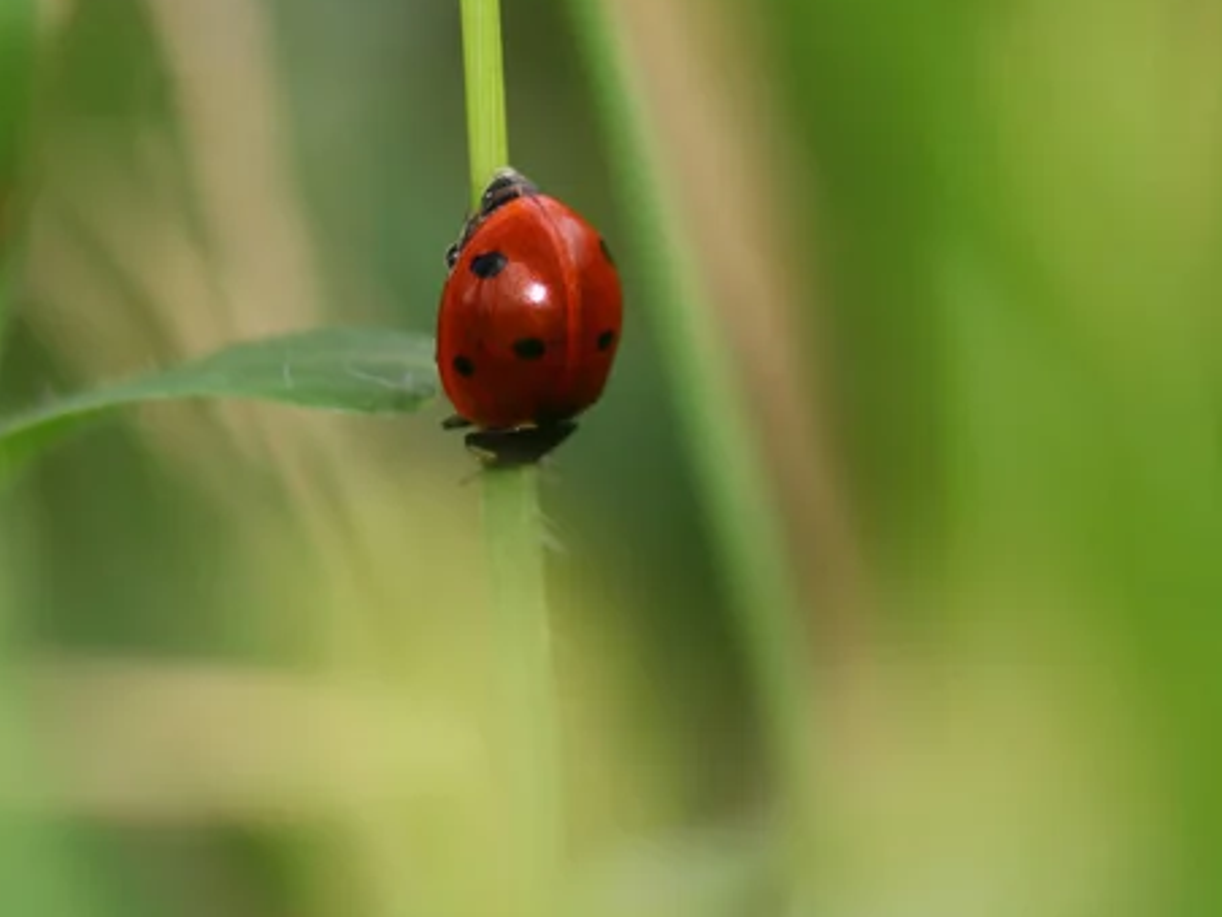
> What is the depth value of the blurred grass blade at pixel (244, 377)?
Close to 2.3 inches.
